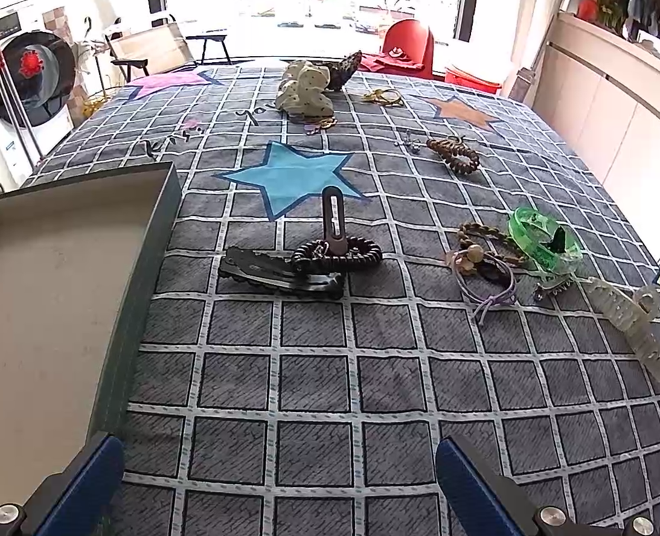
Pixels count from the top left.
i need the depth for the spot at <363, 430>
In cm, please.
Along the camera's viewing axis, the spot at <363, 430> is 18 cm out.

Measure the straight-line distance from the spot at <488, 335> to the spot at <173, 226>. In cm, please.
distance from the spot at <488, 335> to the spot at <173, 226> is roughly 24 cm

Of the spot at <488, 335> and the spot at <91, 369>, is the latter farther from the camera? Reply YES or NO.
NO.

